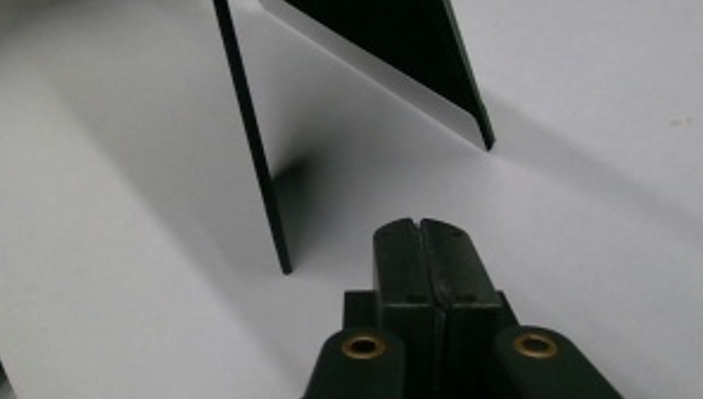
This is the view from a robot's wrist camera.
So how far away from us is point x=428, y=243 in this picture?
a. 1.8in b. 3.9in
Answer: b. 3.9in
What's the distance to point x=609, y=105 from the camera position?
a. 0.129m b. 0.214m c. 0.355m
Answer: b. 0.214m
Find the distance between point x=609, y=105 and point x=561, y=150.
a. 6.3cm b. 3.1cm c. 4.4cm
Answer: b. 3.1cm
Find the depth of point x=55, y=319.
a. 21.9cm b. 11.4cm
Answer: a. 21.9cm
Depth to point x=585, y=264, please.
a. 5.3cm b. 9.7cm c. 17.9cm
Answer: c. 17.9cm
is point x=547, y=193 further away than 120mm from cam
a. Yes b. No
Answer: a. Yes
